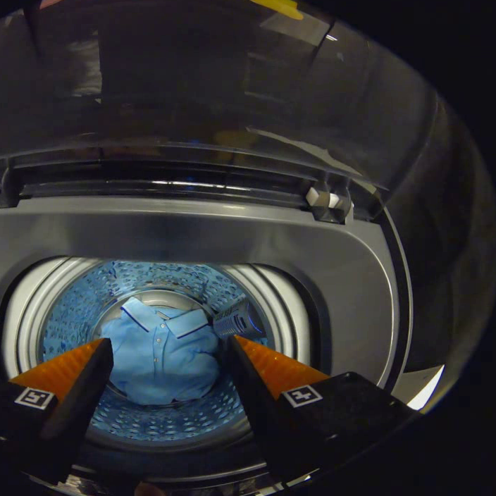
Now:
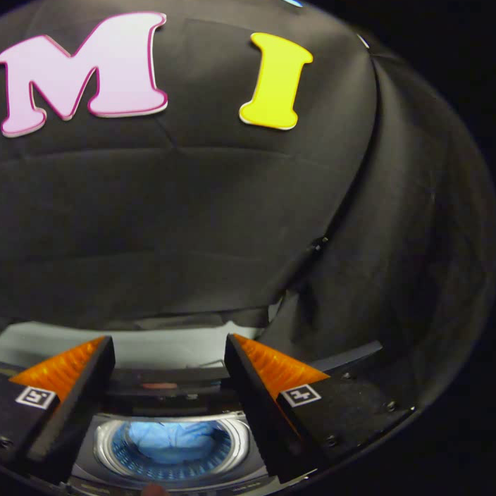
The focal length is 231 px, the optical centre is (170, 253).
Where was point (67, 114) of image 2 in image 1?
out of view
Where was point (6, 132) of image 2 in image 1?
out of view
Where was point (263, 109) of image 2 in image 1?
out of view
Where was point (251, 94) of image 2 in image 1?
out of view
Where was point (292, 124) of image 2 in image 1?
out of view
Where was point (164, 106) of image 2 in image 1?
out of view
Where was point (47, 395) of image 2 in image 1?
on the gripper
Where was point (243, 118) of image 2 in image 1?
out of view
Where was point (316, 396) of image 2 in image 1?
on the gripper
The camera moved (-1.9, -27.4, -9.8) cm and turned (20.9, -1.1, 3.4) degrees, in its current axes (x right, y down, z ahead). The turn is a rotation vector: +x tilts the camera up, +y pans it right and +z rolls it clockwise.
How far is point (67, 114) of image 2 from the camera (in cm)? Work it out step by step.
Match in image 1: out of view, so can't triangulate
Estimated depth ≈ 34.2 cm
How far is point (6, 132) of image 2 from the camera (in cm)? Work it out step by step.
Match in image 1: out of view, so can't triangulate
Estimated depth ≈ 33.4 cm
